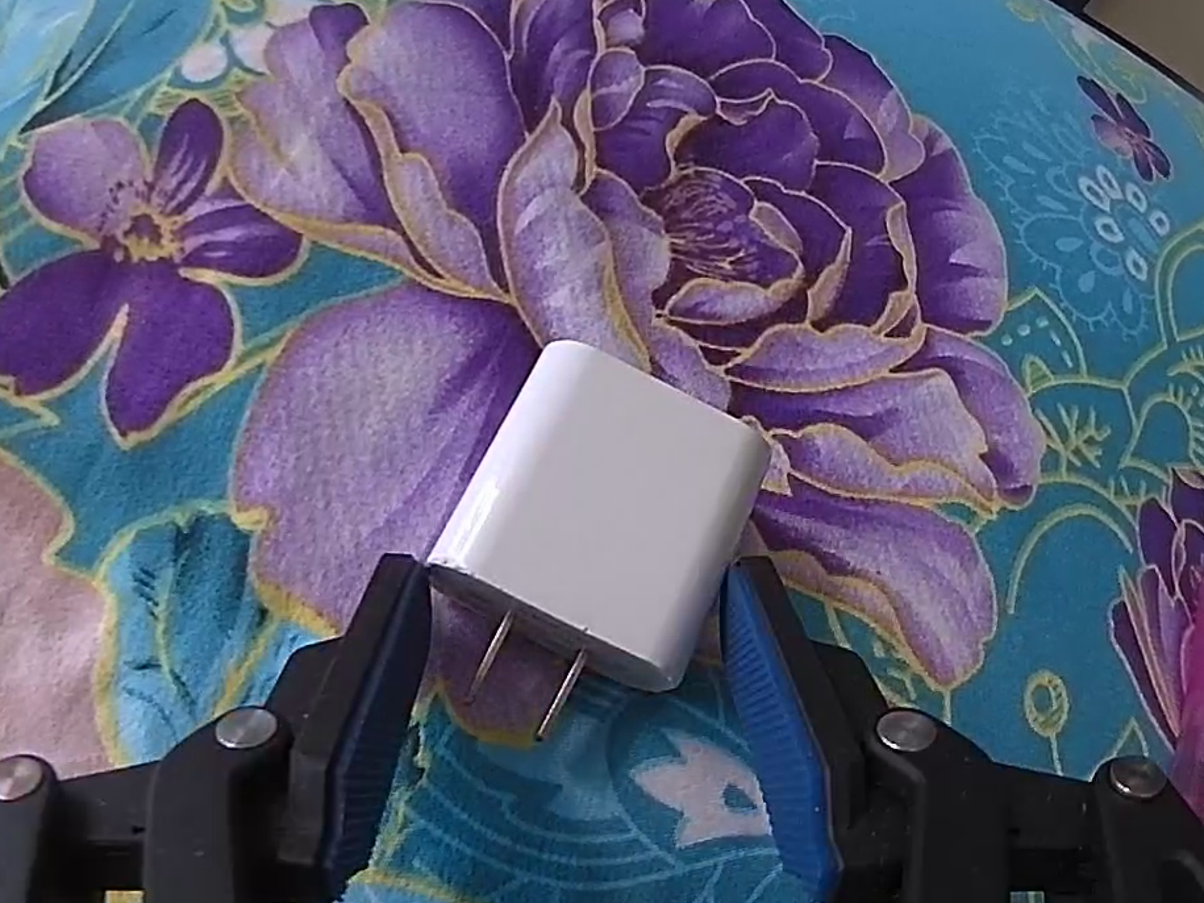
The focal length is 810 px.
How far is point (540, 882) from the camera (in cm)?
10.6
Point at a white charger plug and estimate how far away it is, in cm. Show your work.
Pixel: (599, 519)
Endpoints: (464, 492), (705, 612)
Size in pixels = √((705 − 464)² + (612 − 492)²) = 269 px
Physical size ≈ 4.0 cm
Depth = focal length × physical size / size in pixels = 810 × 4.0 / 269 = 12.0 cm
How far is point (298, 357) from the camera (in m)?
0.139
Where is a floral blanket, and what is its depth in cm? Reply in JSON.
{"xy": [101, 263], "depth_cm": 13.8}
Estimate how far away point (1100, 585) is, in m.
0.153
